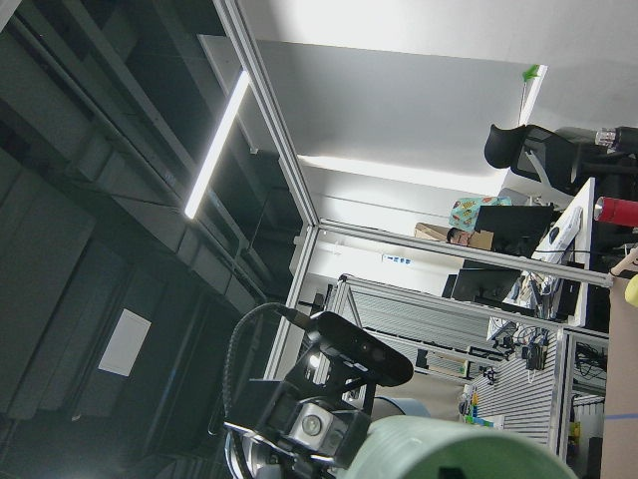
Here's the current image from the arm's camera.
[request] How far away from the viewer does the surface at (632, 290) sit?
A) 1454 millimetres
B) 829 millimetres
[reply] B) 829 millimetres
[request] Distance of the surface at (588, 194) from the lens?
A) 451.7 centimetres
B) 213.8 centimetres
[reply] B) 213.8 centimetres
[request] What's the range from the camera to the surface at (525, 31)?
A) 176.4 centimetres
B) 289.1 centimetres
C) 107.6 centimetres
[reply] B) 289.1 centimetres
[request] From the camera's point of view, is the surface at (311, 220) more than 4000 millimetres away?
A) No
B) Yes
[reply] A) No
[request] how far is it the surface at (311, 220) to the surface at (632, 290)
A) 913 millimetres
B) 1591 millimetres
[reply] A) 913 millimetres
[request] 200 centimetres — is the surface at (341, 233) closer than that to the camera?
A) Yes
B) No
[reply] A) Yes
